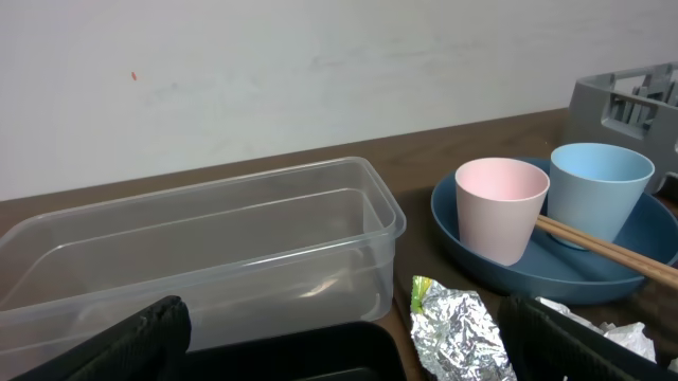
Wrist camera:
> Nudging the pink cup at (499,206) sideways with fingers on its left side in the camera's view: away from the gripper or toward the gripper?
away from the gripper
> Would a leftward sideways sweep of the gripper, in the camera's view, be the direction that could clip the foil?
no
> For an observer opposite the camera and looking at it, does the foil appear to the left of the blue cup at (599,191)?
no
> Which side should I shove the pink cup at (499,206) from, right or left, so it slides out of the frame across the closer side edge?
left
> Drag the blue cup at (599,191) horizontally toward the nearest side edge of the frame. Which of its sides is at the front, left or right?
right
